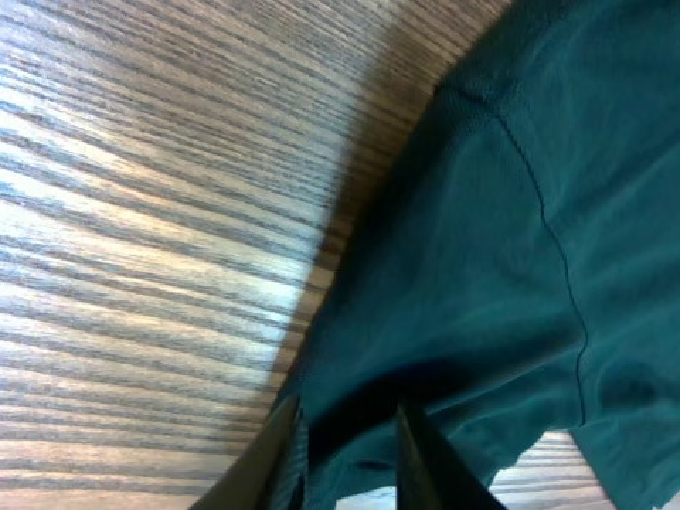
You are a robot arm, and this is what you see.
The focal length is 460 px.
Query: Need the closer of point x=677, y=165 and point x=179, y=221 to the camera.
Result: point x=179, y=221
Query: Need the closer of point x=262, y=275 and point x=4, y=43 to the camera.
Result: point x=4, y=43
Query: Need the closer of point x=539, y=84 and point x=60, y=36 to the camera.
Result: point x=60, y=36
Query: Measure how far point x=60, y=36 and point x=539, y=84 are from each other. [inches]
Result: 4.6 in
